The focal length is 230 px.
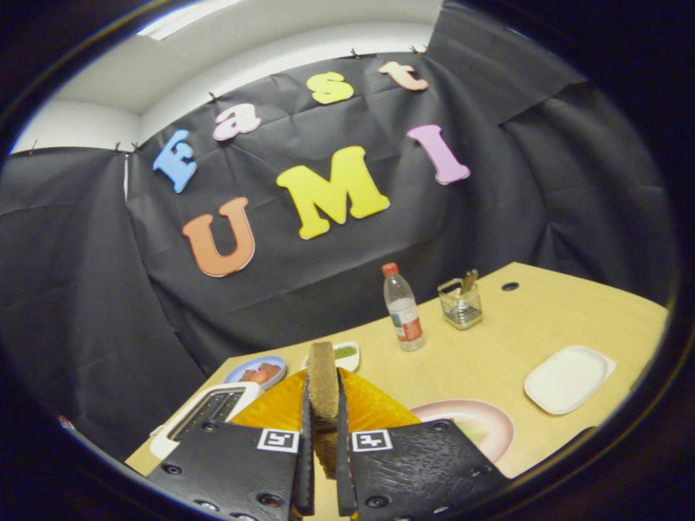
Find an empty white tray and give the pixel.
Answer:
[569, 378]

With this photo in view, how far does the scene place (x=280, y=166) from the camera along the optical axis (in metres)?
0.831

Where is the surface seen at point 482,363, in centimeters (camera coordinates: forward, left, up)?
(33.8, -25.6, -21.7)

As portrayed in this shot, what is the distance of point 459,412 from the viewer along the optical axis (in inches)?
8.99

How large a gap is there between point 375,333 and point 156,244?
0.995 m

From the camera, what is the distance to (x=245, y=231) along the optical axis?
84.6 cm

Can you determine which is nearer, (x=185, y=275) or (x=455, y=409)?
(x=455, y=409)

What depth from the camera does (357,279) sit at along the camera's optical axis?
0.861 metres

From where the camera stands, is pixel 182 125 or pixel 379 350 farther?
pixel 182 125

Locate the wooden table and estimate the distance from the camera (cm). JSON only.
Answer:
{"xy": [515, 333], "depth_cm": 36.9}

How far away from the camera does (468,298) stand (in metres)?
0.497

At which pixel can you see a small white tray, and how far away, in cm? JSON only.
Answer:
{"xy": [347, 354], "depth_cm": 55.5}

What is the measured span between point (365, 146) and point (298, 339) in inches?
36.42

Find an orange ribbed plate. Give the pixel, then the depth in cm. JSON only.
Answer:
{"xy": [279, 407], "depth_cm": 8.6}

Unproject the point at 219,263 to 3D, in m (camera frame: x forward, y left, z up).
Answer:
(0.840, 0.513, -0.010)

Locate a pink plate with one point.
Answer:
(475,423)

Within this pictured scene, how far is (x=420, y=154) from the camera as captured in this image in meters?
0.821

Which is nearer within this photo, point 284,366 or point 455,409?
point 455,409

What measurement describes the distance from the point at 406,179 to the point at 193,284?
3.254 feet

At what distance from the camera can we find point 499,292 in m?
0.569

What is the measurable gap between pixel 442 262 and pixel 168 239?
1174 mm

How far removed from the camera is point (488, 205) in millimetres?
839

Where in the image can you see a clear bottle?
(403, 310)
